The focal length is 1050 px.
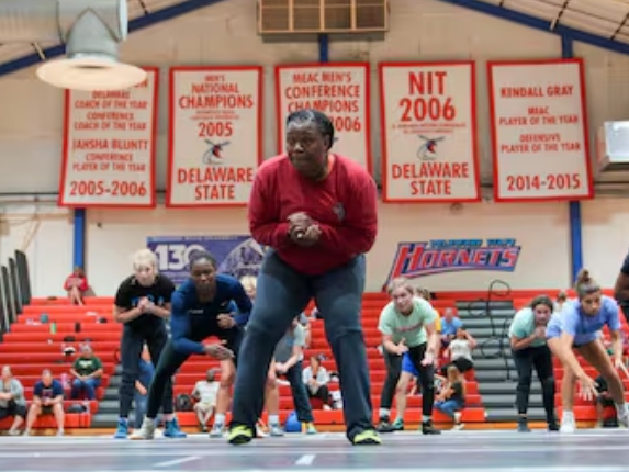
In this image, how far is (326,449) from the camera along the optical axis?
407 centimetres

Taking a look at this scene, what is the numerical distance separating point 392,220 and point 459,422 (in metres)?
7.96

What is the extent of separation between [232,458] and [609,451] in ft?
4.02

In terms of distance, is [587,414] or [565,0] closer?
[587,414]

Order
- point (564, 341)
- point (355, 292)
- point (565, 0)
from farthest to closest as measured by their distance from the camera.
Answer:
point (565, 0)
point (564, 341)
point (355, 292)

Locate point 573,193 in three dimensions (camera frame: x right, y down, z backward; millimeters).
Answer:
(4991, -815, -20174)

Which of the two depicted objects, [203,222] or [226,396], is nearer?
[226,396]

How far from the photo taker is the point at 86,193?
68.0 ft

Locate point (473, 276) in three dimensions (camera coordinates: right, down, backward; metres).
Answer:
(3.26, 0.82, -21.49)

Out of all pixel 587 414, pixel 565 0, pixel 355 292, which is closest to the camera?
pixel 355 292

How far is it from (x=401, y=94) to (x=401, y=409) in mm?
10980

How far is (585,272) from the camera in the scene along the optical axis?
28.7ft

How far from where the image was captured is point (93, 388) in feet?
52.2

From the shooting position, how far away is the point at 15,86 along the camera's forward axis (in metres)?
22.3

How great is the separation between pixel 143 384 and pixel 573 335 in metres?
4.02

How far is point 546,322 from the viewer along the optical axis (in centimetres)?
933

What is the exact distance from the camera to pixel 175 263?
2152cm

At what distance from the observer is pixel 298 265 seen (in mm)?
4521

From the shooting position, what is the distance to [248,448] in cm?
425

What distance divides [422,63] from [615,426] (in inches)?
409

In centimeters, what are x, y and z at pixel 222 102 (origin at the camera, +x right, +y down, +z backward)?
(-185, -267, -2099)

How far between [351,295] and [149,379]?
4.43 metres
